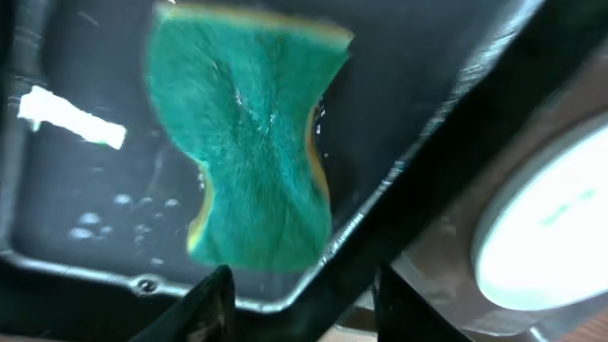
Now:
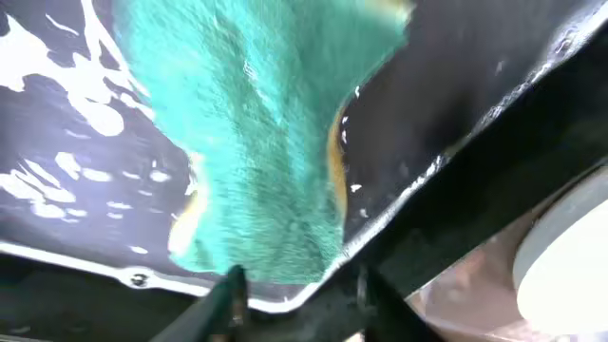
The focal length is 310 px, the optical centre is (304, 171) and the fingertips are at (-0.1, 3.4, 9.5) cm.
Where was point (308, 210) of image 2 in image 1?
[297, 200]
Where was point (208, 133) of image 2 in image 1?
[212, 143]
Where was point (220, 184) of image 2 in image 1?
[225, 185]
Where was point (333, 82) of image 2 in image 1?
[301, 94]
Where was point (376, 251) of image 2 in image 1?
[356, 243]
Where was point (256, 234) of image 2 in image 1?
[258, 226]
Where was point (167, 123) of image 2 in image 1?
[180, 139]
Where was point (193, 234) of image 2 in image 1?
[204, 231]
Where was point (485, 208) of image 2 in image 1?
[434, 193]
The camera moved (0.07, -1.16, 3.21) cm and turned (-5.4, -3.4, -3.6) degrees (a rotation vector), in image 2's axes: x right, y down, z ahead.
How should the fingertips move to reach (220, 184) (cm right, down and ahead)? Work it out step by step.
In image 1: (225, 185)
Lens distortion: small
Without the rotation = (225, 185) rotated by (5.4, 3.4, 3.6) degrees = (244, 151)
Parallax in y = 151 − 184 = -33 px
Pixels from centre = 151 − 171 = -20 px
Depth = (focal length × move down − pixels from centre × move ahead) / parallax = (310 × (-1.16) − (-20) × 3.21) / (-33) = (-359.6 − (-64.2)) / (-33) = -295.4 / (-33) = 9.0 cm
Right of the camera = (x − centre x) × depth / focal length = (220 − 304) × 9.0 / 310 = -2.4 cm
Down from the camera = (y − centre y) × depth / focal length = (184 − 171) × 9.0 / 310 = 0.4 cm
From the fingertips = (right, down, depth) − fingertips = (-2.4, 0.4, 9.0) − (-0.1, 3.4, 9.5) = (-2.3, -3.0, -0.5) cm
If I closed now, would that point be between the fingertips? no
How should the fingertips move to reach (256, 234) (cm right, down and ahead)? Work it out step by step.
In image 1: (258, 226)
Lens distortion: small
Without the rotation = (258, 226) rotated by (5.4, 3.4, 3.6) degrees = (275, 194)
Parallax in y = 194 − 234 = -40 px
Pixels from centre = 194 − 171 = 23 px
Depth = (focal length × move down − pixels from centre × move ahead) / parallax = (310 × (-1.16) − 23 × 3.21) / (-40) = (-359.6 − 73.83) / (-40) = -433.43 / (-40) = 10.8 cm
Right of the camera = (x − centre x) × depth / focal length = (256 − 304) × 10.8 / 310 = -1.7 cm
Down from the camera = (y − centre y) × depth / focal length = (234 − 171) × 10.8 / 310 = 2.2 cm
From the fingertips = (right, down, depth) − fingertips = (-1.7, 2.2, 10.8) − (-0.1, 3.4, 9.5) = (-1.6, -1.2, 1.3) cm
If I closed now, would that point be between the fingertips? no
